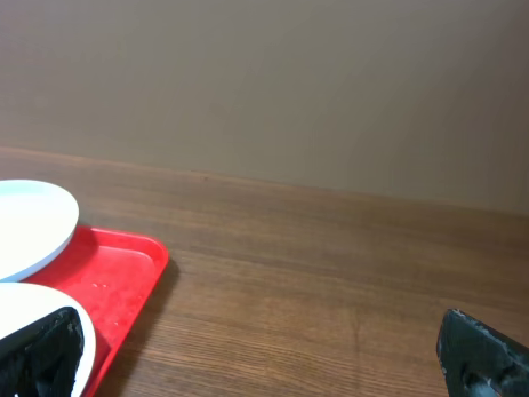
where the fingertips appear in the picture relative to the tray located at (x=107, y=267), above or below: below
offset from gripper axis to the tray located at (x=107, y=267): 6.4 in left, 6.4 in down
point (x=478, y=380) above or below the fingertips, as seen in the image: below
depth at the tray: 15.3 in
